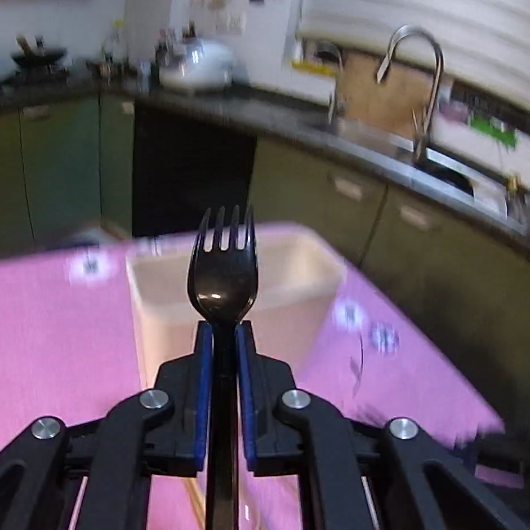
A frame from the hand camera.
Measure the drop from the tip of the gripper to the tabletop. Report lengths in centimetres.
approx. 19 centimetres

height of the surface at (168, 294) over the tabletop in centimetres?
approx. 12 centimetres

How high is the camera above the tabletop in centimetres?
approx. 29 centimetres

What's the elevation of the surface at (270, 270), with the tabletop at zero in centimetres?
approx. 13 centimetres

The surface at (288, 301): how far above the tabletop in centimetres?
approx. 15 centimetres

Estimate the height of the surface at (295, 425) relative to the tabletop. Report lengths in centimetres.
approx. 22 centimetres

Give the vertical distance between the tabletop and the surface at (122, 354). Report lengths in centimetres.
approx. 0 centimetres

